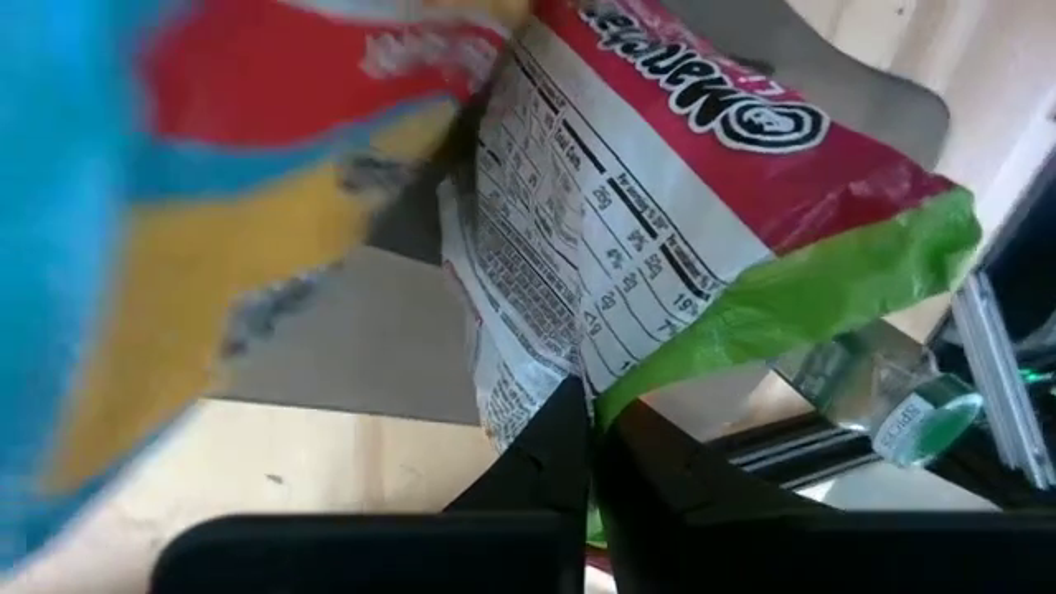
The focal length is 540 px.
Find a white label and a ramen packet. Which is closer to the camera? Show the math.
White label: pixel (900, 426), depth ≈ 21.6 cm
Ramen packet: pixel (687, 228), depth ≈ 8.5 cm
Compare the depths: 8.5 < 21.6
Closer: ramen packet
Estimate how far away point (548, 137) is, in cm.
11.2
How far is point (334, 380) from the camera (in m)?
0.205
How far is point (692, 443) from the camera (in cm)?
7.5
